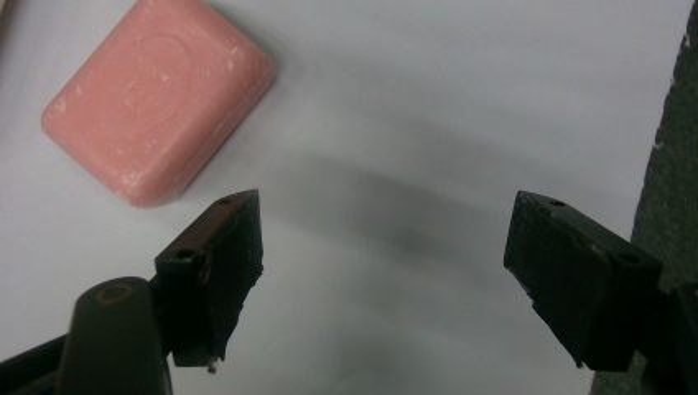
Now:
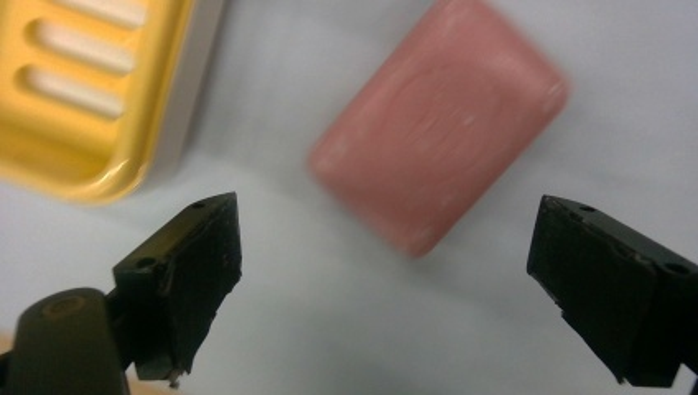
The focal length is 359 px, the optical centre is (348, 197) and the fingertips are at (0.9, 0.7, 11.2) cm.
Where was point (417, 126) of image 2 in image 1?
[124, 84]
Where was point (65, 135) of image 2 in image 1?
out of view
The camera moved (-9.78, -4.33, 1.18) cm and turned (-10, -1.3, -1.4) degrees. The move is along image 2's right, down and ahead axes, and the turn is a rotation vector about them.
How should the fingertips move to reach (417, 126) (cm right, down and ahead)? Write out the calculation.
In image 1: (124, 84)
Lens distortion: small
Corrected for the turn = (124, 84) rotated by (10, 1.3, 1.4) degrees = (123, 7)
Parallax in x = 123 - 417 = -294 px
Pixels from centre = 123 - 348 = -225 px
Depth = (focal length * move right - pixels from centre * move ahead) / parallax = (359 * (-9.78) - (-225) * 1.18) / (-294) = (-3511.02 - (-265.5)) / (-294) = -3245.52 / (-294) = 11.0 cm
Right of the camera = (x - centre x) * depth / focal length = (417 - 348) * 11.0 / 359 = 2.1 cm
Down from the camera = (y - centre y) * depth / focal length = (126 - 197) * 11.0 / 359 = -2.2 cm
From the fingertips = (right, down, depth) - fingertips = (2.1, -2.2, 11.0) - (0.9, 0.7, 11.2) = (1.2, -2.9, -0.2) cm
Between the fingers? no
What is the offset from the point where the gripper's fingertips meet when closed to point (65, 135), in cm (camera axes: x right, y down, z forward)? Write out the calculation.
In image 1: out of view, so can't triangulate
Depth by eye ≈ 13.3 cm
Right of the camera = (x - centre x) * depth / focal length = (65 - 348) * 13.3 / 359 = -10.5 cm
Down from the camera = (y - centre y) * depth / focal length = (135 - 197) * 13.3 / 359 = -2.3 cm
From the fingertips = (right, down, depth) - fingertips = (-10.5, -2.3, 13.3) - (0.9, 0.7, 11.2) = (-11.4, -3.0, 2.1) cm
Between the fingers? no
